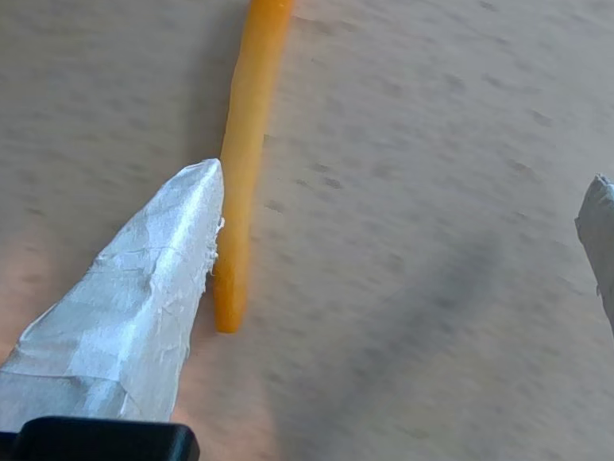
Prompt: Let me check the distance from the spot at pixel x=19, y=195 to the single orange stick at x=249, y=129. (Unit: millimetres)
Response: 65 mm

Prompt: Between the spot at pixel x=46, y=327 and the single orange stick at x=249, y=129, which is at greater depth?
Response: the single orange stick at x=249, y=129

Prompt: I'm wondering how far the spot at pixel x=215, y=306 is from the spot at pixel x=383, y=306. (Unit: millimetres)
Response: 47 mm

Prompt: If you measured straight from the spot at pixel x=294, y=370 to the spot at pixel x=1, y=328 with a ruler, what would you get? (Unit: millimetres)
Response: 85 mm

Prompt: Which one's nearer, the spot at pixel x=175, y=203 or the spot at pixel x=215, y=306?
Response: the spot at pixel x=175, y=203

